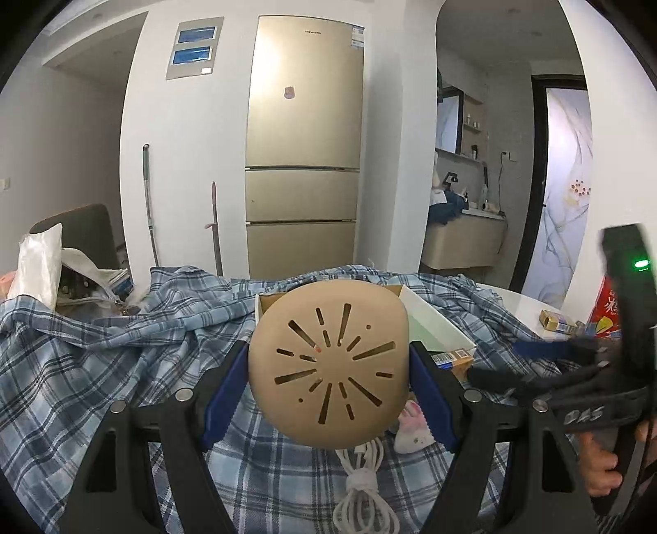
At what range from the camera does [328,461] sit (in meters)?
0.17

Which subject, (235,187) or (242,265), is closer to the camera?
(235,187)

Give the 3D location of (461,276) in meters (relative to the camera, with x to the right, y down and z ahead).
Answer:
(0.307, -0.002, 0.525)

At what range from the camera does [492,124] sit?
1.61 meters

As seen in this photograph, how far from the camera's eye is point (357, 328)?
10.1 centimetres

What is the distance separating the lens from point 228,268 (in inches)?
64.06

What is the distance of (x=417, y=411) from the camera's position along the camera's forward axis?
189 millimetres

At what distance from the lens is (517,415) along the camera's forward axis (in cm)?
5.5

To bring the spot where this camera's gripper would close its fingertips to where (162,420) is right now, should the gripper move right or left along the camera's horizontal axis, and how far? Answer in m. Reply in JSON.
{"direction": "left", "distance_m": 0.049}

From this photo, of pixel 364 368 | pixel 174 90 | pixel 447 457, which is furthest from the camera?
pixel 174 90

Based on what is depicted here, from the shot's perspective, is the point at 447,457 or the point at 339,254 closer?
the point at 447,457

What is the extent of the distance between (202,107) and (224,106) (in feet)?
0.48

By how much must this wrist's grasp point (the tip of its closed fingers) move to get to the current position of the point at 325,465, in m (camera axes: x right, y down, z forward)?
(-0.002, 0.120, 0.035)

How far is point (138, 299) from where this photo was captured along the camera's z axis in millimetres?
371

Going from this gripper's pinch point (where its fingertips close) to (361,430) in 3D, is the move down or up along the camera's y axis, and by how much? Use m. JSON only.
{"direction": "down", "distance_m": 0.029}

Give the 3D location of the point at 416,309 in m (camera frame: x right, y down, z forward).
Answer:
(0.138, 0.051, 0.378)

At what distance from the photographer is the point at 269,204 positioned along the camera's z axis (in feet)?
3.50

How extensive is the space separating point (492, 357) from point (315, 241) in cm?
99.2

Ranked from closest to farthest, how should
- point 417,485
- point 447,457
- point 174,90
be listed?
point 417,485
point 447,457
point 174,90

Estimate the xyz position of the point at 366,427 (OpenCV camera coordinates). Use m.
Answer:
(0.016, 0.062, 0.090)

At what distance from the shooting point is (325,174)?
1074 millimetres

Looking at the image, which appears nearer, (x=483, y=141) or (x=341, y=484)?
(x=341, y=484)

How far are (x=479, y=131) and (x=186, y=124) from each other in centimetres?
230.8

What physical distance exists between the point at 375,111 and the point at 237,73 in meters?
0.93

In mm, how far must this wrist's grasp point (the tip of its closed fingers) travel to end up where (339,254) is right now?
1136

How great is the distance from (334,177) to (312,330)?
1.10 metres

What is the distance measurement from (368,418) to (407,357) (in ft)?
0.10
